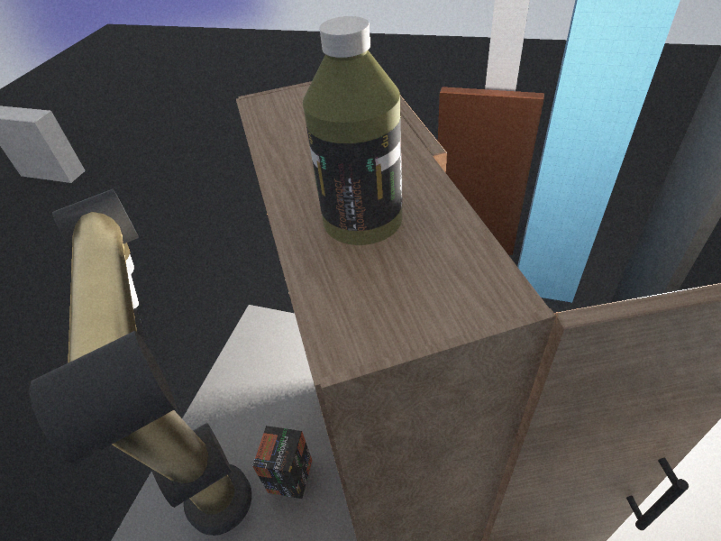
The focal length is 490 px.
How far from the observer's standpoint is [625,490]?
1.899 feet

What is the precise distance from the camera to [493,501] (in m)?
0.562

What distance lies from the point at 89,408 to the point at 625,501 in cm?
61.6

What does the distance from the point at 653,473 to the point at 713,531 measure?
1.352 ft

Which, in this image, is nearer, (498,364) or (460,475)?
(498,364)

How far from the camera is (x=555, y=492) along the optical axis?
1.780 ft

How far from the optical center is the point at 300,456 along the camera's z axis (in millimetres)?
860

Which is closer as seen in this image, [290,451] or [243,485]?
[290,451]

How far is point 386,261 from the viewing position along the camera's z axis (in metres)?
0.369

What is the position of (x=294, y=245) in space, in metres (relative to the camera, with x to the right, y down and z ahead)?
(-0.052, -0.020, 0.388)

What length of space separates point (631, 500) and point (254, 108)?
0.641 meters

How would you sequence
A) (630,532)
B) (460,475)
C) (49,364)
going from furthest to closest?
(49,364) > (630,532) > (460,475)

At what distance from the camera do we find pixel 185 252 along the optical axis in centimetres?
275.2

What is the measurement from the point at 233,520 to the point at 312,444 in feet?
0.629

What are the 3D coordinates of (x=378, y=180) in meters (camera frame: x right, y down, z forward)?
(0.012, -0.063, 0.343)

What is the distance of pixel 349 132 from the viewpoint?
1.025ft

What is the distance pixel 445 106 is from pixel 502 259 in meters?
1.849

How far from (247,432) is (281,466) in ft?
0.671

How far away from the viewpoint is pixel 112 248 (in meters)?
0.682

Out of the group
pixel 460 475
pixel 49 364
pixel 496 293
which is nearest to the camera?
pixel 496 293

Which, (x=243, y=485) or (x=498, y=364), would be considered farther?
(x=243, y=485)

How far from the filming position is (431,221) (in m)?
0.396

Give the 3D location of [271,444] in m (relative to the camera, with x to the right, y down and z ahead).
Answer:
(-0.152, 0.298, 0.843)
